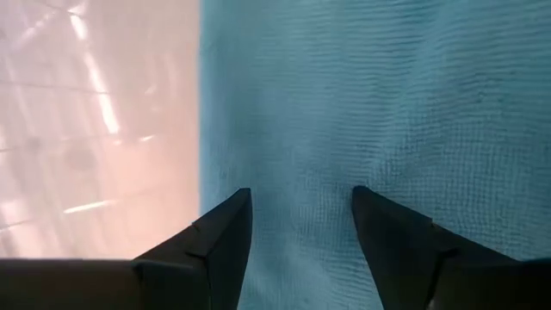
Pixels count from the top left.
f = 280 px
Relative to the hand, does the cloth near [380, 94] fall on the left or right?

right

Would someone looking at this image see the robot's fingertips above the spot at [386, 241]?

yes

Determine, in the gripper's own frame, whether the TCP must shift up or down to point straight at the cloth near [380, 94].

up

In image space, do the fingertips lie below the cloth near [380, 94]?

yes

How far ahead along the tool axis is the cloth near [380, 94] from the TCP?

approximately 0.9 cm

